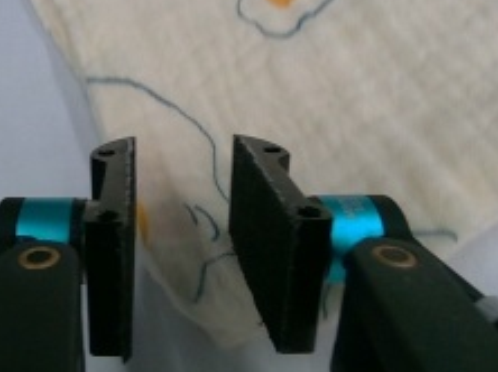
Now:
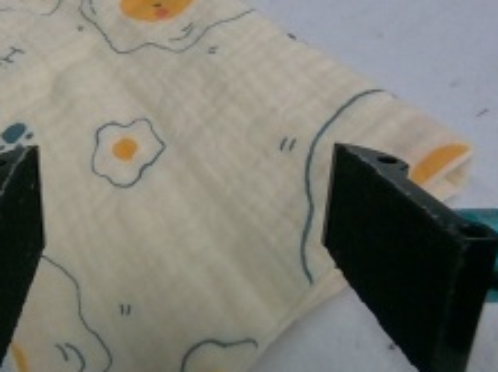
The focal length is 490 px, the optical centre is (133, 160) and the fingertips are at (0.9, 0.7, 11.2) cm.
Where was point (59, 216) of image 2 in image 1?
[193, 62]
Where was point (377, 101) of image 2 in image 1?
out of view
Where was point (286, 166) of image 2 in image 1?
out of view
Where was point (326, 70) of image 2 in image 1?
out of view
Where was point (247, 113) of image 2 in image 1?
out of view
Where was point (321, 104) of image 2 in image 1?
out of view
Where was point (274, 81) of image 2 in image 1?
out of view
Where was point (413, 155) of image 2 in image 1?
out of view
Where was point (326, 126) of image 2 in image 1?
out of view
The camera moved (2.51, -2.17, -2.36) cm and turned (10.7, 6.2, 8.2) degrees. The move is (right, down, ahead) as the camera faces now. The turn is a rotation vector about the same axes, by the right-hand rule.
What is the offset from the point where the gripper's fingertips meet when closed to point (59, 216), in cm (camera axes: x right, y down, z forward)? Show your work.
In image 1: (193, 62)
Lens distortion: small
Corrected for the turn = (193, 62) rotated by (-10.7, -6.2, -8.2) degrees = (131, 151)
Disparity in x = 131 - 59 = 72 px
Pixels from centre = 131 - 133 = -2 px
Depth = (focal length * move right - pixels from centre * move ahead) / disparity = (490 * 2.51 - (-2) * (-2.36)) / 72 = (1229.9 - 4.72) / 72 = 1225.18 / 72 = 17.0 cm
Right of the camera = (x - centre x) * depth / focal length = (59 - 133) * 17.0 / 490 = -2.6 cm
Down from the camera = (y - centre y) * depth / focal length = (216 - 160) * 17.0 / 490 = 1.9 cm
Offset = (right, down, depth) - fingertips = (-2.6, 1.9, 17.0) - (0.9, 0.7, 11.2) = (-3.5, 1.2, 5.8) cm
Between the fingers? no
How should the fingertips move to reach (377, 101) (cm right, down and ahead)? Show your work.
In image 1: out of view, so can't triangulate
Depth by eye: about 14.6 cm
Right of the camera = (x - centre x) * depth / focal length = (377 - 133) * 14.6 / 490 = 7.3 cm
Down from the camera = (y - centre y) * depth / focal length = (101 - 160) * 14.6 / 490 = -1.8 cm
Offset = (right, down, depth) - fingertips = (7.3, -1.8, 14.6) - (0.9, 0.7, 11.2) = (6.4, -2.5, 3.4) cm
Between the fingers? no
